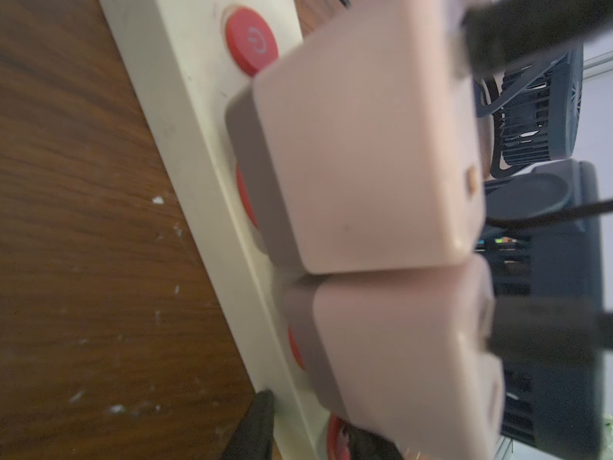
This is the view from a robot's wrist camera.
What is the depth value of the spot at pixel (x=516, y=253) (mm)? Roughly 99 mm from the viewpoint.
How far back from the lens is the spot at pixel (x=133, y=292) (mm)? About 75 mm.
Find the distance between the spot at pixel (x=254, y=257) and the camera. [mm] Approximately 79 mm.
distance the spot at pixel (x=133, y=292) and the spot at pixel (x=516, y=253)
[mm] The distance is about 135 mm.
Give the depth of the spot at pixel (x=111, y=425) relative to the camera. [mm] 68 mm or so.
